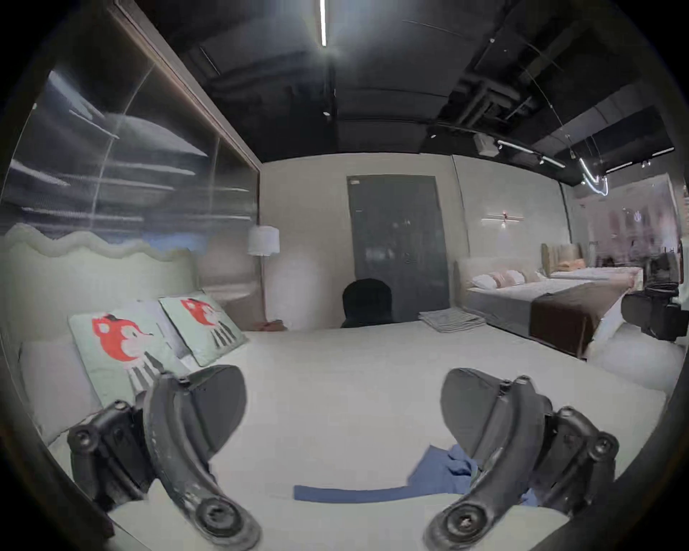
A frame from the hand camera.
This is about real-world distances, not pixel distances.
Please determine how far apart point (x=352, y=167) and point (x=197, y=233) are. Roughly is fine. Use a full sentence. The actual distance between point (x=352, y=167) and point (x=197, y=233) is close to 2.3 m.
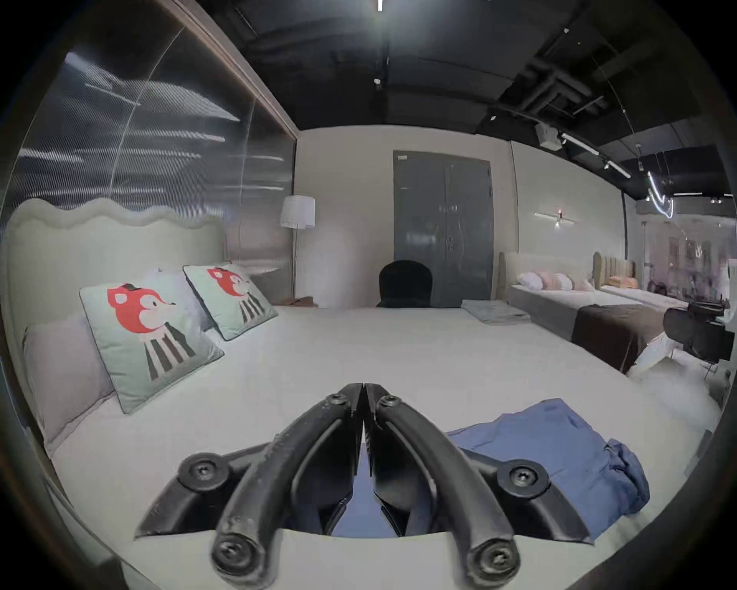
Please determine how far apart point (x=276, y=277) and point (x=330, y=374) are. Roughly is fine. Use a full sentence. The actual distance between point (x=276, y=277) and point (x=330, y=374) is close to 2.0 m.
